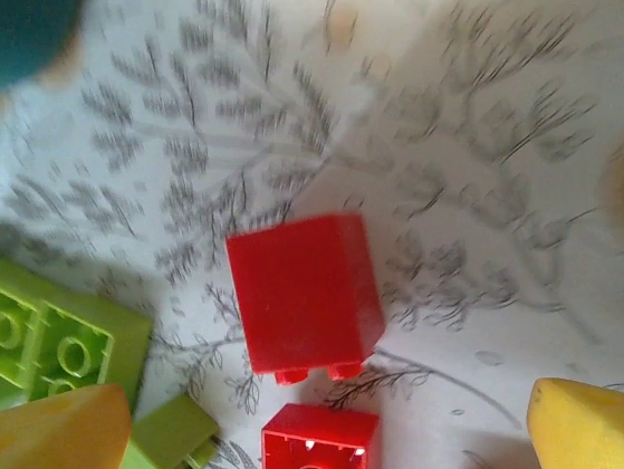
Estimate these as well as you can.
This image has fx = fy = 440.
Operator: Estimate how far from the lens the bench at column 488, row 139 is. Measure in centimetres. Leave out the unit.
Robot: 12.4
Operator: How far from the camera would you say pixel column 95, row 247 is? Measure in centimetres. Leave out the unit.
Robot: 17.3
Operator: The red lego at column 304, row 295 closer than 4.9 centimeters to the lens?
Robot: no
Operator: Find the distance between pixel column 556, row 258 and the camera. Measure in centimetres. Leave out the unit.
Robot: 11.9
